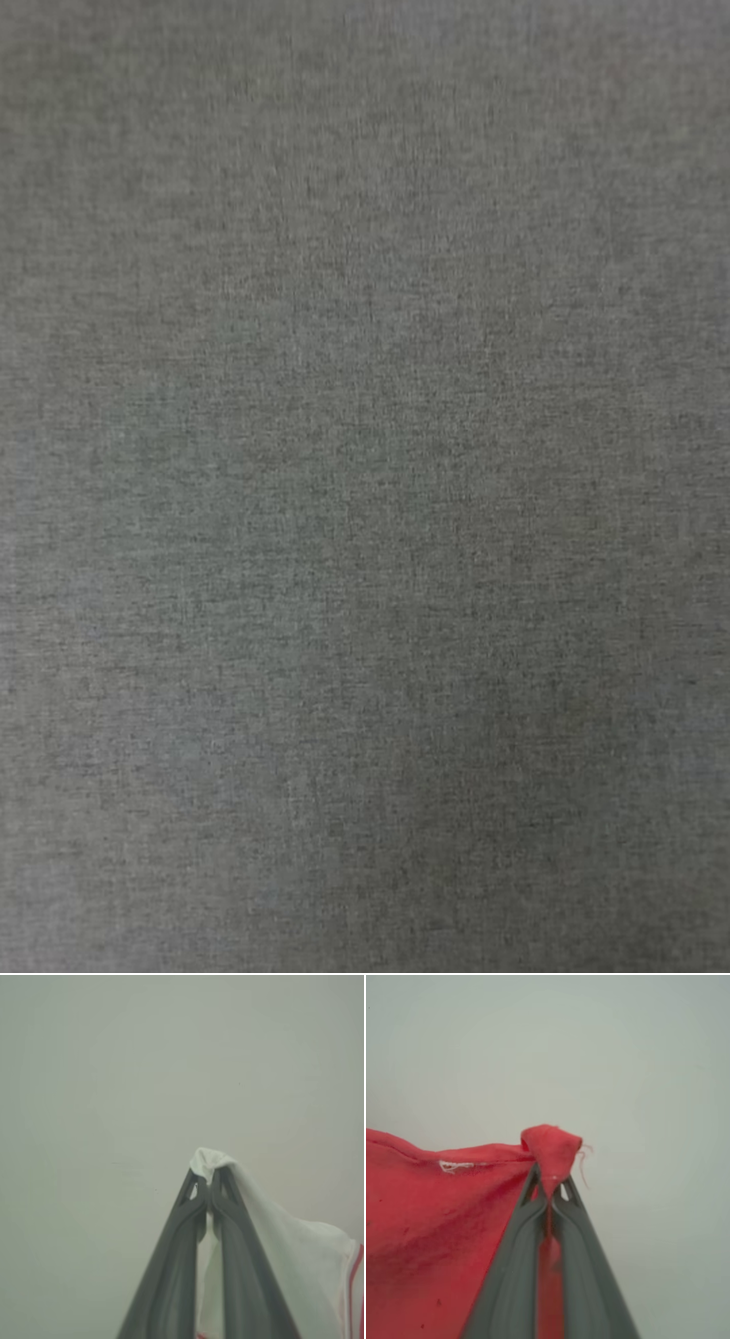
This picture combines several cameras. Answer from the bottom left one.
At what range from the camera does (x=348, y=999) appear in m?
0.289

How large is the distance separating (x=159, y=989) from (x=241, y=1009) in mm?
108

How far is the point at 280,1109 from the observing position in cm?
32.2

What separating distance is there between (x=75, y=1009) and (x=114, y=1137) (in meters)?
0.166

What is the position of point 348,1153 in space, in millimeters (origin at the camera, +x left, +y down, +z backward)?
(-246, -4, -332)

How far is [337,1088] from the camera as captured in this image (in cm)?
31.0

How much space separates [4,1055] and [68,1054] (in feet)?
0.251

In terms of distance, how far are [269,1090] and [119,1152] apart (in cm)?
21.7

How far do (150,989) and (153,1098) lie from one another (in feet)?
0.454

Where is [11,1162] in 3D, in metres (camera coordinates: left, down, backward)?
(0.212, 0.006, -0.336)

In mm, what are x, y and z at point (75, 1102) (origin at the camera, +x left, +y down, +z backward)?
(132, -69, -327)

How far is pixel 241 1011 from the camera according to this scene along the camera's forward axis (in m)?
0.306

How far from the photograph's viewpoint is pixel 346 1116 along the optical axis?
1.040ft

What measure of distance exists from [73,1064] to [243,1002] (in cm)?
23.1

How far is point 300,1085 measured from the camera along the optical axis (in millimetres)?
316

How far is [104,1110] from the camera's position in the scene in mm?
329

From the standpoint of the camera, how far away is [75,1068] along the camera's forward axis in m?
0.322

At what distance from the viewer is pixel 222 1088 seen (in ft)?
1.049
